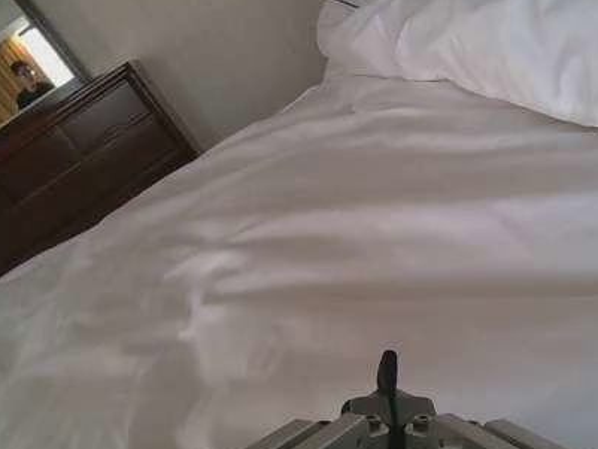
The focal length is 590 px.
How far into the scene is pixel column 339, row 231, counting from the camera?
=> 48.9 centimeters
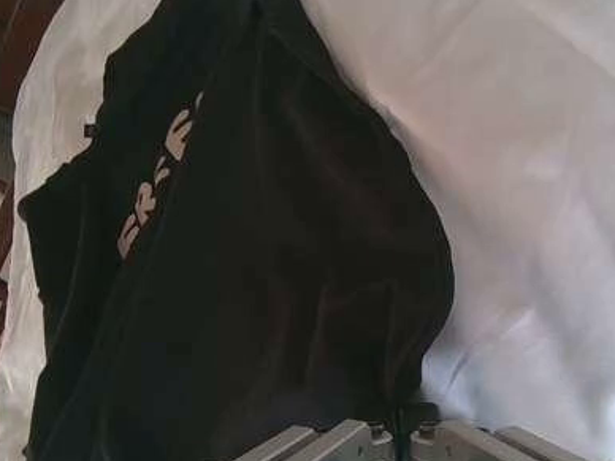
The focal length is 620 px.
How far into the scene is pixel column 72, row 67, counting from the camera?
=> 108.0 centimeters
